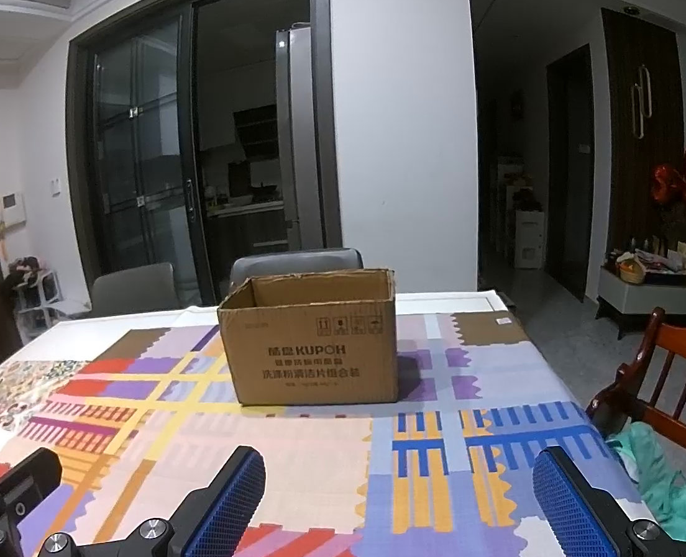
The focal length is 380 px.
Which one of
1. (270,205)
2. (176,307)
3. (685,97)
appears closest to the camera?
(176,307)

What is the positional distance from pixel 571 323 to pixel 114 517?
2657 mm

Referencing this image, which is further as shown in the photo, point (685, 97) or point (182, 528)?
point (685, 97)

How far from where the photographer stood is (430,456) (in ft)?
1.278

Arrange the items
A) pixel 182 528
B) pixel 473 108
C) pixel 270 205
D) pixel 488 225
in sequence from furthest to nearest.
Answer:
1. pixel 488 225
2. pixel 270 205
3. pixel 473 108
4. pixel 182 528

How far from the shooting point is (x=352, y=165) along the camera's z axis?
1.590m

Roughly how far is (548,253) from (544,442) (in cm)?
345.8

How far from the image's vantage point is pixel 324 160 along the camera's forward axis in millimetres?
1602

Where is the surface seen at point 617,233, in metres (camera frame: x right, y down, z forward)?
(1.837, -0.389, 2.122)

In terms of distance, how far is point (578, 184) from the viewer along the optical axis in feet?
8.702

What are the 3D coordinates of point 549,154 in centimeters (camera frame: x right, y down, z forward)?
(183.5, -122.6, 305.3)

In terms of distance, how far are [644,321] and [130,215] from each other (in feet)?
10.784

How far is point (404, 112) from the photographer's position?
4.899 feet

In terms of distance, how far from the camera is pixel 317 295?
2.016 feet

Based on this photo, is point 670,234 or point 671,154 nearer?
point 671,154

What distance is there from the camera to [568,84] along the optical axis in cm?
262.8

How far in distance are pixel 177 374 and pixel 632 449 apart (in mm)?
808

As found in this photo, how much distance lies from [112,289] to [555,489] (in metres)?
1.360

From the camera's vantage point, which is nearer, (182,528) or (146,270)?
(182,528)

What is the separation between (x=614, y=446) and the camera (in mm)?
483

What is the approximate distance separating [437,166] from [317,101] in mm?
580

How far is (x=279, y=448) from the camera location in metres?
0.433

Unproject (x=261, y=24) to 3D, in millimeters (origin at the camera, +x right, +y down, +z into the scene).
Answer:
(-804, -2306, 2854)
